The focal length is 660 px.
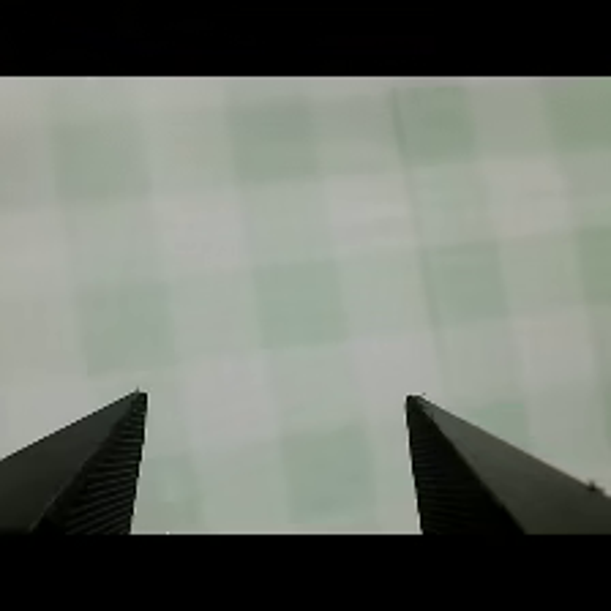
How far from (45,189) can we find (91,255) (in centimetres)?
3.5

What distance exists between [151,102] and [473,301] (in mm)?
174

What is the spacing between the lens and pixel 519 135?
1.031 feet

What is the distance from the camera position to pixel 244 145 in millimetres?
298

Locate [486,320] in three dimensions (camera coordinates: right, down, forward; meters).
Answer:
(0.095, 0.002, 0.307)

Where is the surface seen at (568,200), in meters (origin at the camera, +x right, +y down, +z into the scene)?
(0.136, -0.056, 0.315)

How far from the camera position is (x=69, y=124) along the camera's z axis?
0.290 meters

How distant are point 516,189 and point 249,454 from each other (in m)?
0.177

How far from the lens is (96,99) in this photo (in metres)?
0.293

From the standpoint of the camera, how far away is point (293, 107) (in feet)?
0.990

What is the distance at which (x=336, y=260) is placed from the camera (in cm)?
29.9

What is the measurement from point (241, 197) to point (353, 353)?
87 millimetres

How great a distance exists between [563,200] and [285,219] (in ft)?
0.443

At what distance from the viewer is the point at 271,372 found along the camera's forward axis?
0.293 meters

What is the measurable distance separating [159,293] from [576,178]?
0.206m

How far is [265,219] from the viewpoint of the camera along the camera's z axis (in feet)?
0.974

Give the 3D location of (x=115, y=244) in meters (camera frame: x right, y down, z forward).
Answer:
(-0.074, -0.032, 0.288)

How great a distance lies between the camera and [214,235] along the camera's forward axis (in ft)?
0.964
